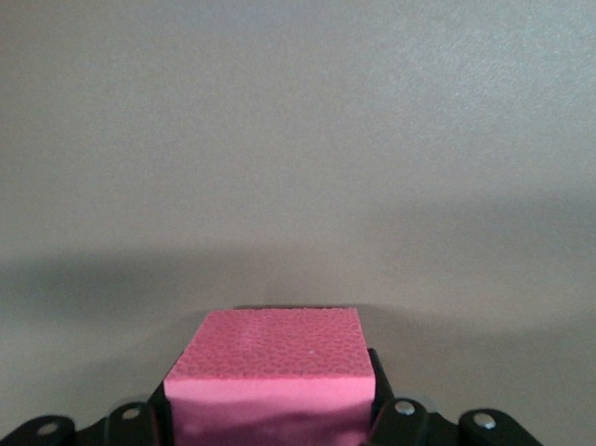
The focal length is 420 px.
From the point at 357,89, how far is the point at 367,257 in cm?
7.2

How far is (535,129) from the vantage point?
0.172 meters

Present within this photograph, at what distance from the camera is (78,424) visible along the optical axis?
0.208m

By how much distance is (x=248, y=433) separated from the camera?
11.9 centimetres

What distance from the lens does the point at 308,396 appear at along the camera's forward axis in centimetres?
11.6

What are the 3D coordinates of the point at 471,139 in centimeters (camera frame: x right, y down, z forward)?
(7.3, -3.5, 17.5)

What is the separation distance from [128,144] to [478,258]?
162mm

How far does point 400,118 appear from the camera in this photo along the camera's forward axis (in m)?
0.176

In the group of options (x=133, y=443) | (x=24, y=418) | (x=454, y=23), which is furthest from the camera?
(x=24, y=418)

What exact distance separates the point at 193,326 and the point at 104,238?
5.7 centimetres

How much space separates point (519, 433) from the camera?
100 mm

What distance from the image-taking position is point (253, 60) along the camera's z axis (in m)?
0.178

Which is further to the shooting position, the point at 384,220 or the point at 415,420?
the point at 384,220

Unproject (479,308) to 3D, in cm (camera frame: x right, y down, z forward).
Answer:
(8.0, 3.8, 18.4)

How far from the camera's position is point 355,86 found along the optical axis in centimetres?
17.6

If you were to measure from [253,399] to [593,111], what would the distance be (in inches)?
6.79

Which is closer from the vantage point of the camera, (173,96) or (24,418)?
(173,96)
